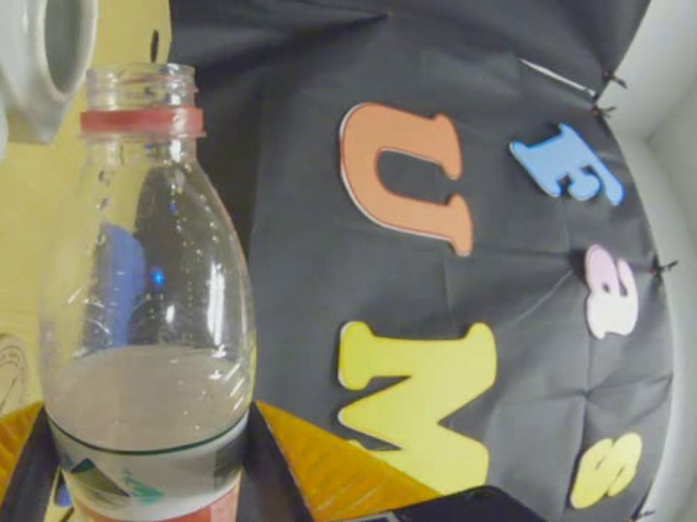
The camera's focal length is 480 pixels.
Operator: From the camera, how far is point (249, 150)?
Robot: 29.2 inches.
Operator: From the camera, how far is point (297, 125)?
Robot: 31.2 inches.
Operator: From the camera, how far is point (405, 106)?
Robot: 35.7 inches.
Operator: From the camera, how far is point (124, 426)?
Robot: 3.9 inches.
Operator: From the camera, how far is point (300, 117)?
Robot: 31.5 inches.
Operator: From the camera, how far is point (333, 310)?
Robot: 28.5 inches.
